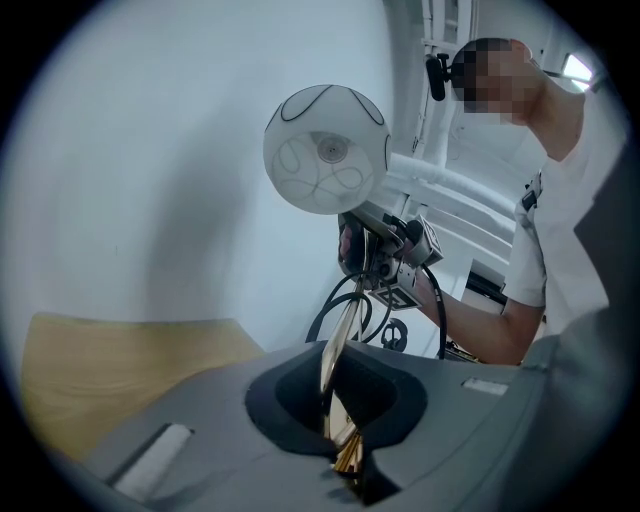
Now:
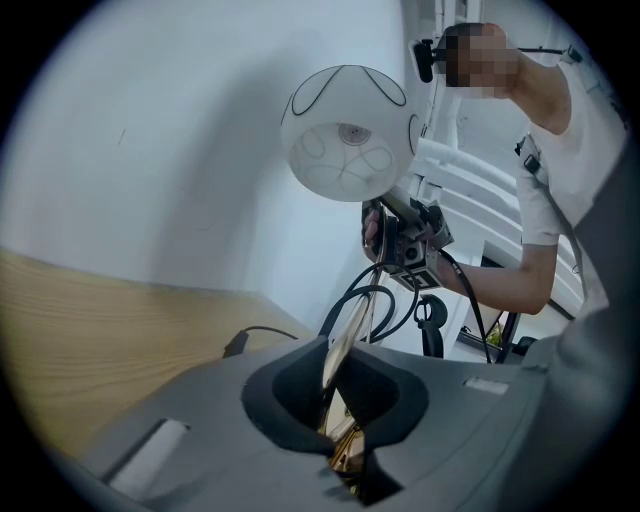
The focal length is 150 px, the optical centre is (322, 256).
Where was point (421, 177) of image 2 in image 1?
[407, 195]
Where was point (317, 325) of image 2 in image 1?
[301, 334]
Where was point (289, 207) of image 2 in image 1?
[255, 250]
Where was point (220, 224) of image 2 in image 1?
[197, 275]
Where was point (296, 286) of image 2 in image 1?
[271, 306]
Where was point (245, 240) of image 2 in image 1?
[218, 281]
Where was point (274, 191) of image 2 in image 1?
[239, 242]
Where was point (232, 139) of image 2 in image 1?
[196, 217]
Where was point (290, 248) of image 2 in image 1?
[261, 279]
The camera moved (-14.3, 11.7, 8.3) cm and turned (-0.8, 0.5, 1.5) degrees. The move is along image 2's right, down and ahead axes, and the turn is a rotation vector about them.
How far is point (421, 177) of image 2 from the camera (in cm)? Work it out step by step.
In image 1: (407, 195)
Lens distortion: too large to triangulate
Depth ≈ 108.3 cm
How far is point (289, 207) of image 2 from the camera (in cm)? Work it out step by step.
In image 1: (255, 250)
Lens distortion: small
Corrected for the turn = (255, 250) rotated by (0.8, -0.5, -1.5) degrees = (253, 250)
Shift in y = 250 − 207 = 43 px
Pixels from centre = 250 − 256 = -6 px
Depth = (focal length × move down − pixels from centre × move ahead) / shift = (150 × 11.7 − (-6) × 8.3) / 43 = (1755 − (-49.8)) / 43 = 1804.8 / 43 = 42.0 cm
